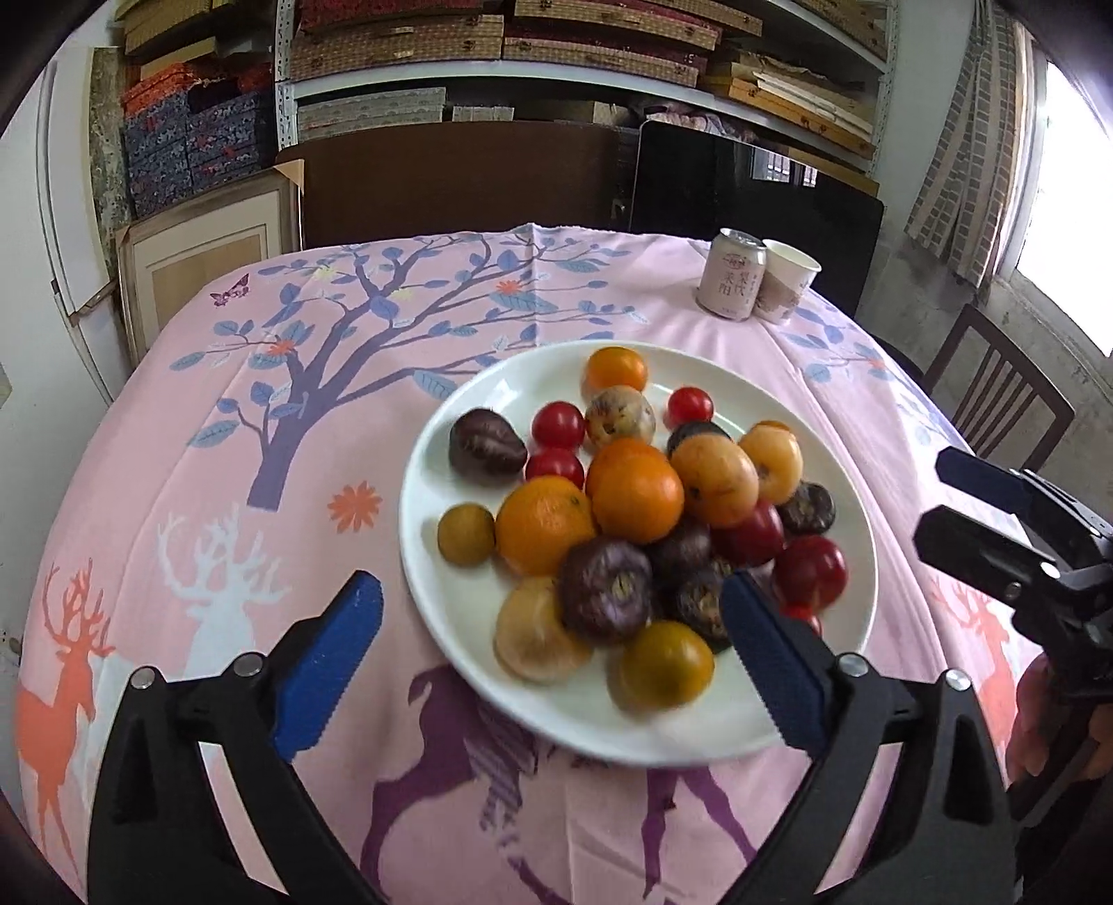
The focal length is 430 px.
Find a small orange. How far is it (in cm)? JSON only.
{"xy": [616, 368], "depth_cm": 26.7}
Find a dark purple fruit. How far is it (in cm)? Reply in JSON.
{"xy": [485, 443], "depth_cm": 21.0}
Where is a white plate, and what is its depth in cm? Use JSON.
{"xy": [695, 730], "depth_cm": 14.0}
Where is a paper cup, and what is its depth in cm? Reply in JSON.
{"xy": [786, 278], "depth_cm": 38.6}
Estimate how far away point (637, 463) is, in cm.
16.6
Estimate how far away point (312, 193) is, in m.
0.817
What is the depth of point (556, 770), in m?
0.142
